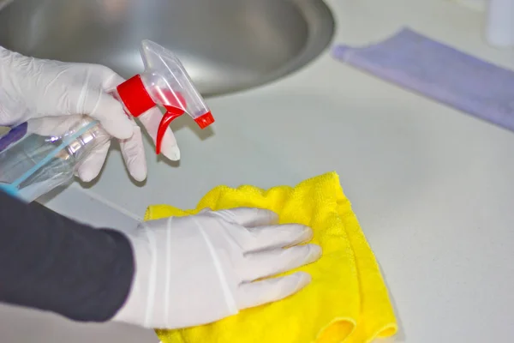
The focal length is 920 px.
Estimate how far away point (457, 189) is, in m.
0.895
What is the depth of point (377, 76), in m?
1.056
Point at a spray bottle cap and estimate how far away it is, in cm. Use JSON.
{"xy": [164, 90], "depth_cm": 86.4}
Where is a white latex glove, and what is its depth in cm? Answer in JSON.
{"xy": [212, 266], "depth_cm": 76.9}
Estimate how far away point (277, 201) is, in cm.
87.8
